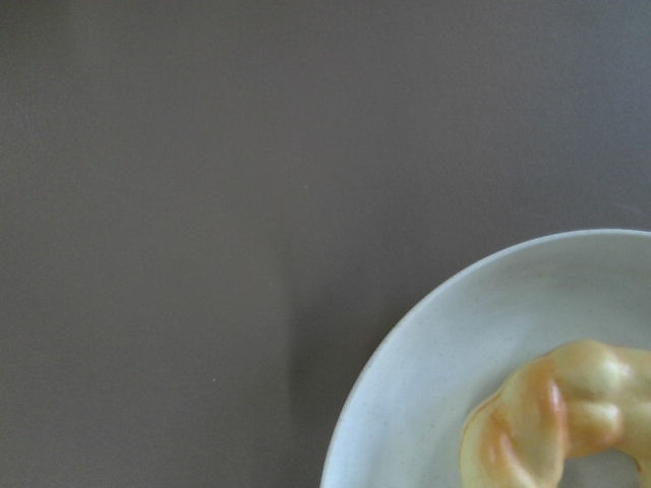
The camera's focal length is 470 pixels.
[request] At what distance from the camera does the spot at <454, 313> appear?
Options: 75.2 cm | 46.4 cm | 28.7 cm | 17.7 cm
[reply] 17.7 cm
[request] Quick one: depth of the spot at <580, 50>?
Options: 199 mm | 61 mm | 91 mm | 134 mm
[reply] 199 mm
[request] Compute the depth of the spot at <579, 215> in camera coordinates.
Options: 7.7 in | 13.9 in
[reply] 7.7 in
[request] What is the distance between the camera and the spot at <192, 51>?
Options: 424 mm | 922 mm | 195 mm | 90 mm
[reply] 195 mm
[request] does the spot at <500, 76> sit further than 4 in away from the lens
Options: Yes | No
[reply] Yes
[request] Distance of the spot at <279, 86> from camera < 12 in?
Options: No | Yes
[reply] Yes
